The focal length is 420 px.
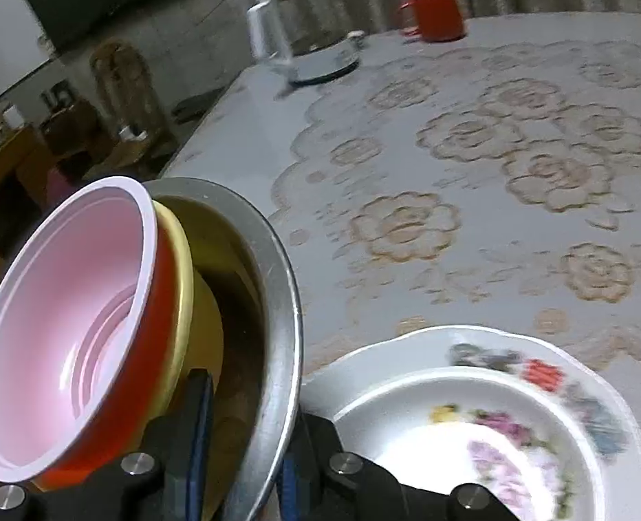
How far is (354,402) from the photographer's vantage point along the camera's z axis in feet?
0.62

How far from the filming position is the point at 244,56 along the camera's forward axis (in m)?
1.89

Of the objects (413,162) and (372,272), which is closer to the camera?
(372,272)

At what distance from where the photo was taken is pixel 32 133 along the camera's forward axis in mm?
2276

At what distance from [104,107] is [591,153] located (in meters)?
2.42

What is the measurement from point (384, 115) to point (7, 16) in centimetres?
266.6

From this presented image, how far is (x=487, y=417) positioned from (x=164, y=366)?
15.4 cm

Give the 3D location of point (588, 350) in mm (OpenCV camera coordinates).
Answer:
(164, 51, 213)

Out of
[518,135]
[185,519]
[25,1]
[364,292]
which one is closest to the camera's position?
[185,519]

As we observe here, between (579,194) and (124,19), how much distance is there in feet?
7.39

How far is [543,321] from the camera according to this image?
23.8 centimetres

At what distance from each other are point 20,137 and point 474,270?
2.93 metres

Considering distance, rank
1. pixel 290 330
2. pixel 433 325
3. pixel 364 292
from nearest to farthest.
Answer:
pixel 290 330
pixel 433 325
pixel 364 292

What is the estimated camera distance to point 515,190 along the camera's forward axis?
0.33m

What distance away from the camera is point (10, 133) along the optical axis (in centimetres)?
223.2

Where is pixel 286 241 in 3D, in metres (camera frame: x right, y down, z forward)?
(-0.030, -0.017, 0.369)

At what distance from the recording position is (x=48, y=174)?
2.35 meters

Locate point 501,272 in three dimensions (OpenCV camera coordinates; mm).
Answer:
(126, 8, 275)

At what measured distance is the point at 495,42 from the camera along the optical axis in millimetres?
569

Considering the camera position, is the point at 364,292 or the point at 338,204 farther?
the point at 338,204

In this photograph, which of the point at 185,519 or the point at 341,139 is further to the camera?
the point at 341,139

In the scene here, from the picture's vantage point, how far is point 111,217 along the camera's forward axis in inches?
5.64

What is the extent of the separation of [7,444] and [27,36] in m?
2.79
